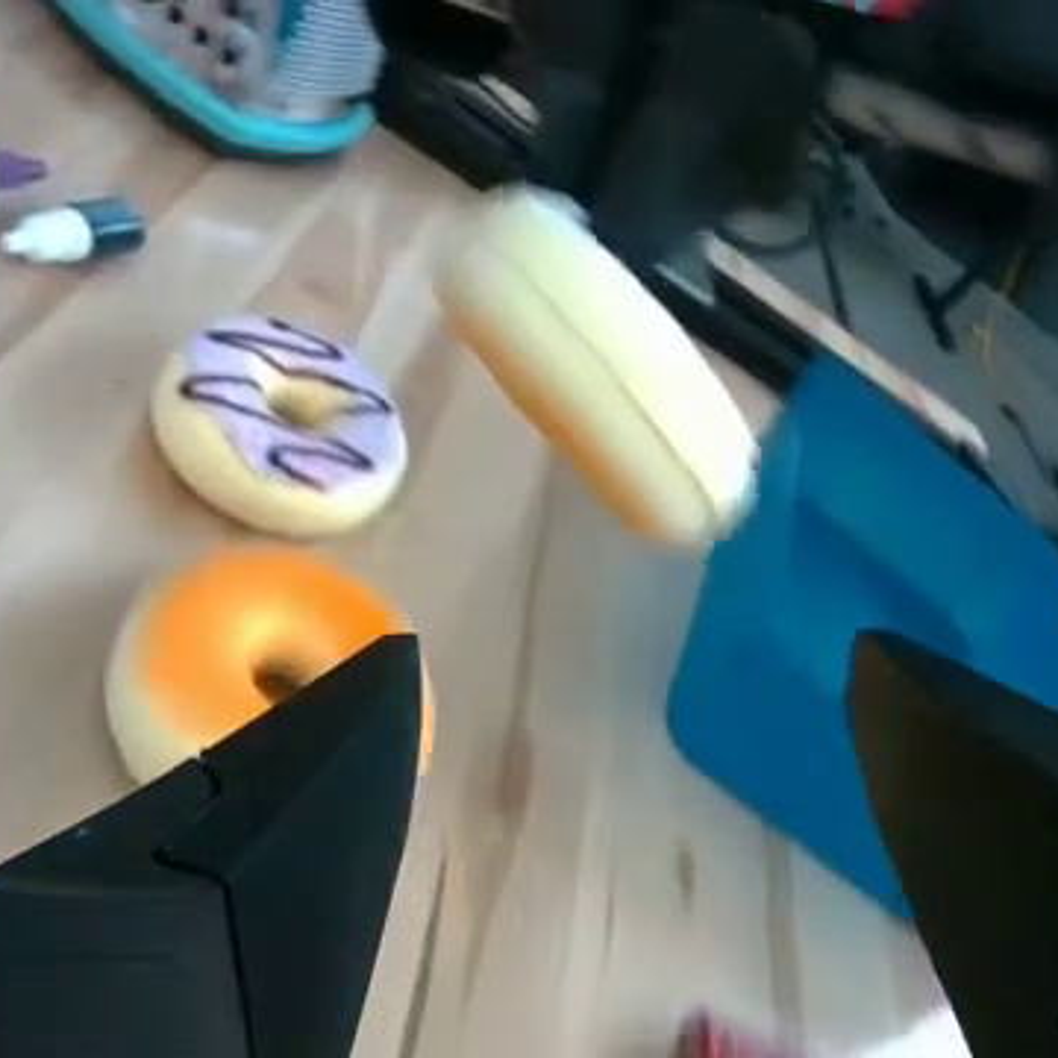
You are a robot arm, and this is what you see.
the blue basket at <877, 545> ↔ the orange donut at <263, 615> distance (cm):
38
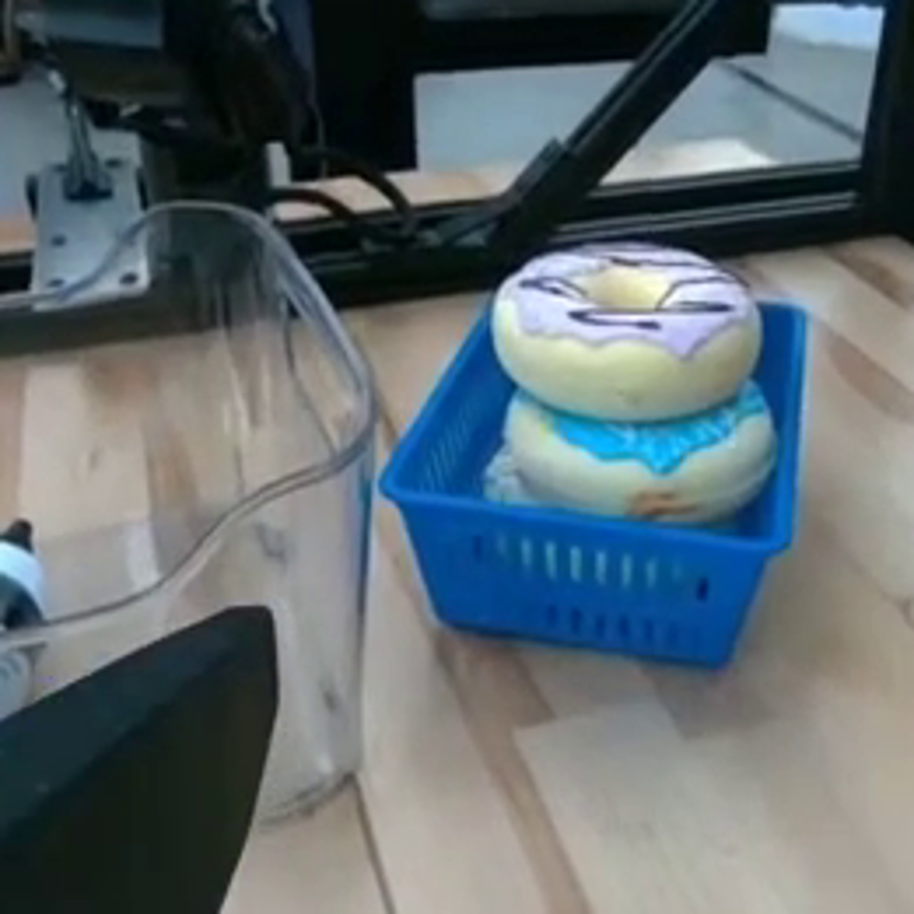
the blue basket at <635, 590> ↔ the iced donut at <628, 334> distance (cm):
7
